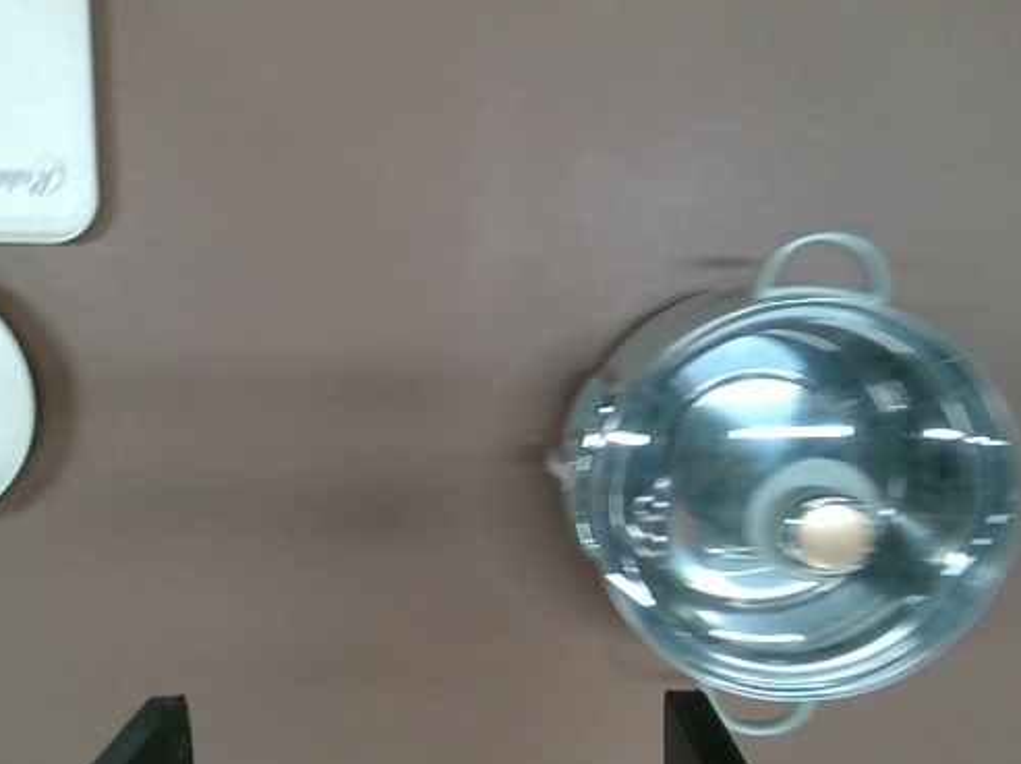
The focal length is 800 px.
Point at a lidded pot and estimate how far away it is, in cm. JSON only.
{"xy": [804, 520], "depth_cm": 41.4}
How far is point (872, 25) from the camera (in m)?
0.54
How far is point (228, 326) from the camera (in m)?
0.60
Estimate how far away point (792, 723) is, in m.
0.60
